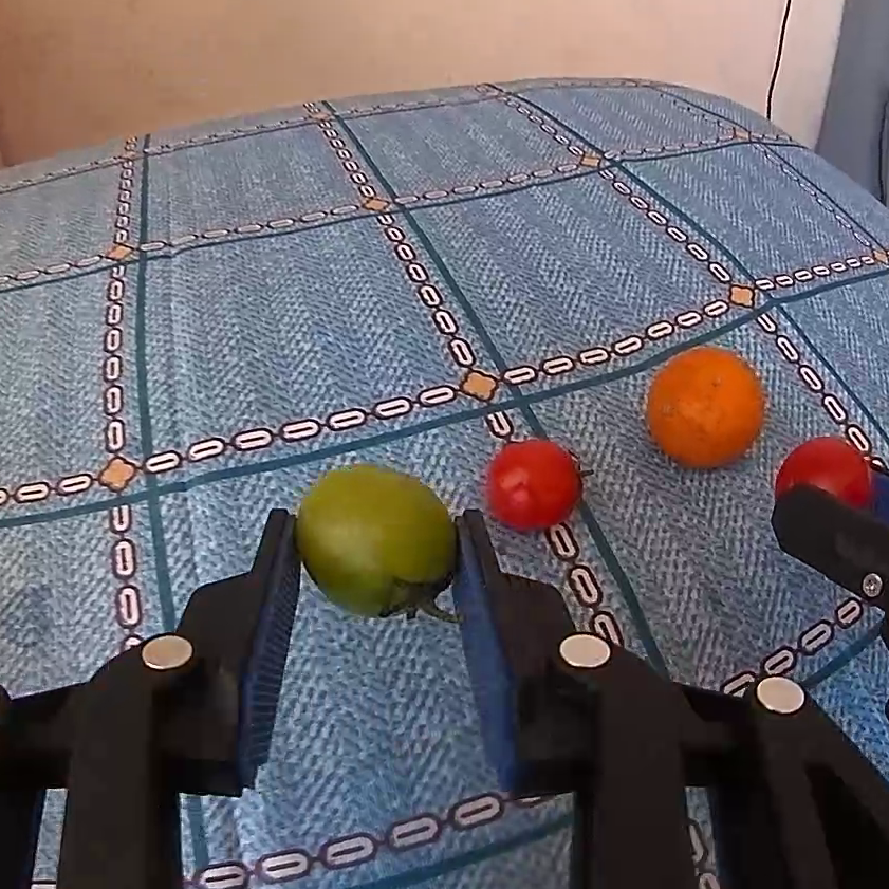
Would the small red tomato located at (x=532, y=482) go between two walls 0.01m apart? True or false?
false
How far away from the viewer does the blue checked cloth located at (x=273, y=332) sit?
That's 24.3cm.
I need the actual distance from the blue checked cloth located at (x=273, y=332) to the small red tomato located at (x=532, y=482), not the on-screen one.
About 11.6cm apart.
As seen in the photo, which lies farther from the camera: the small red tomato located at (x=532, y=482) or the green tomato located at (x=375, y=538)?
The small red tomato is the farther one.
